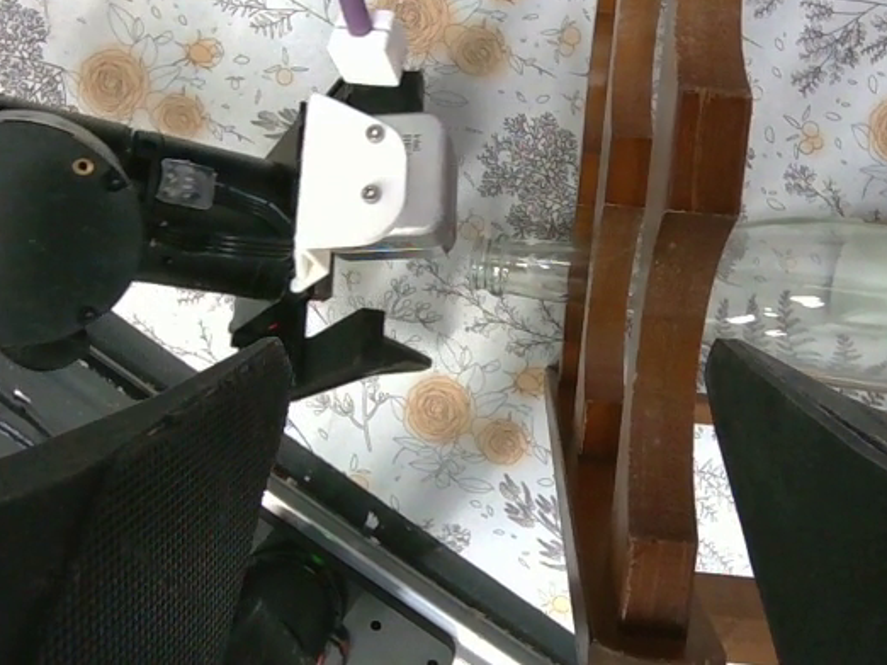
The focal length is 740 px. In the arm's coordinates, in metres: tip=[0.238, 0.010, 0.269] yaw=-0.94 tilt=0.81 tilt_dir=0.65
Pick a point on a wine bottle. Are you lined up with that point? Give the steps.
Wine bottle: pixel (881, 312)
Spot straight below the gripper: (517, 267)
Offset right in the image ≈ 0.175 m
Offset up in the image ≈ -0.018 m
Image right, in the arm's axes = (cos(yaw), sin(yaw)) = (cos(-0.94), sin(-0.94)) = (0.590, -0.808)
Image up, in the arm's axes = (-sin(yaw), cos(yaw)) = (0.808, 0.590)
Move = offset right × image right + offset up × image up = 0.175 × (0.590, -0.808) + (-0.018) × (0.808, 0.590) = (0.089, -0.152) m
New position = tip + move = (0.238, 0.010) + (0.089, -0.152) = (0.327, -0.142) m
Length of the move = √(0.089² + (-0.152)²) = 0.176 m
Lined up (within 0.02 m)? 0.176 ≥ 0.02, so no
